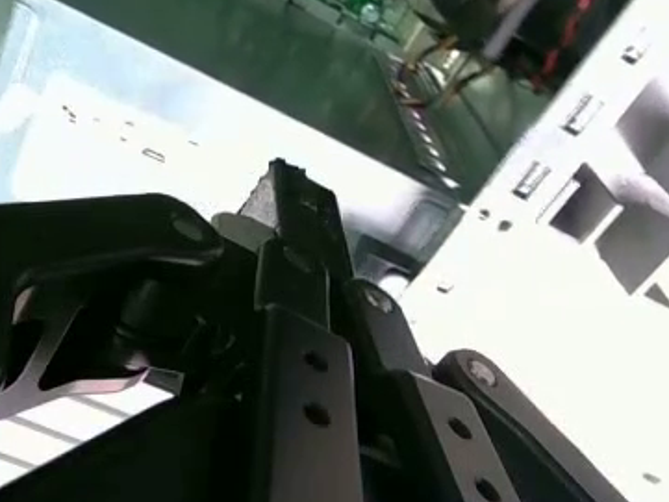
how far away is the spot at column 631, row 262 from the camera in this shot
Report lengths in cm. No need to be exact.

40 cm

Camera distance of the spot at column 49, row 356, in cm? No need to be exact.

10 cm

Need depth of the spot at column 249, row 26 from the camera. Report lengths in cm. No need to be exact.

27 cm

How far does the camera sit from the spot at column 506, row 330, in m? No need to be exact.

0.46 m

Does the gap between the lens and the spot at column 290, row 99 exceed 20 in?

No

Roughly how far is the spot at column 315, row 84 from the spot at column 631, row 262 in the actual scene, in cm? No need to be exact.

23 cm

